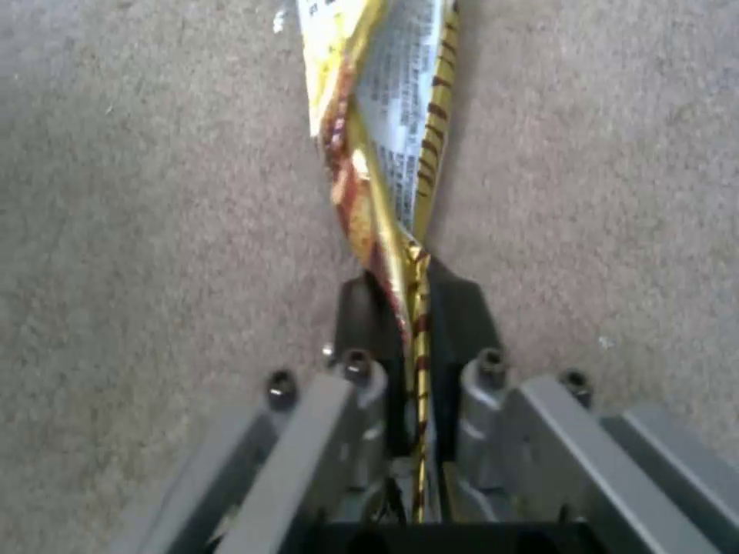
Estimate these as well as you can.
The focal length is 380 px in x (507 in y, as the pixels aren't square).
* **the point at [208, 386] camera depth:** 4.8 inches
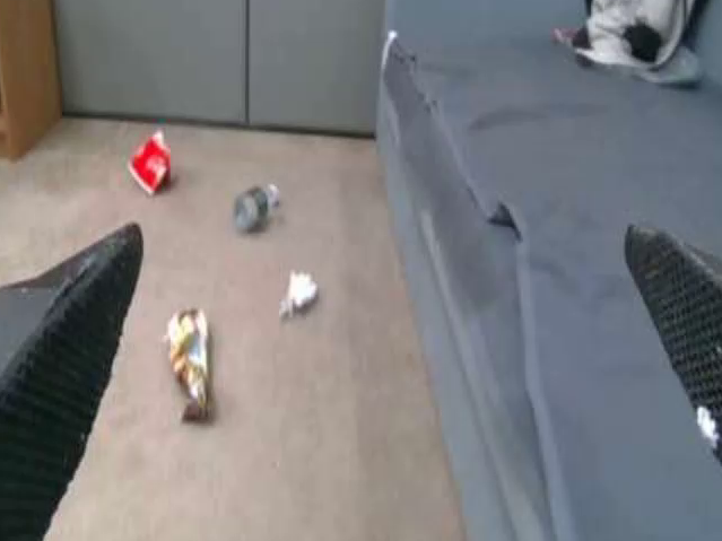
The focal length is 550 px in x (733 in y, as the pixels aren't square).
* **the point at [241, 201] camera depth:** 47.7 inches
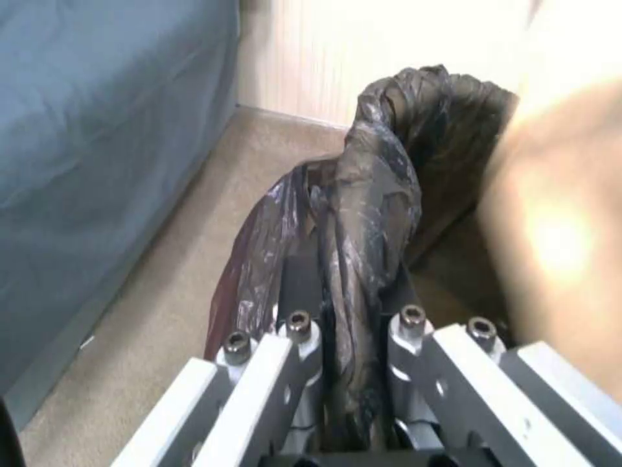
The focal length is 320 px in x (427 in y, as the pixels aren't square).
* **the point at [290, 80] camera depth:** 35.2 inches
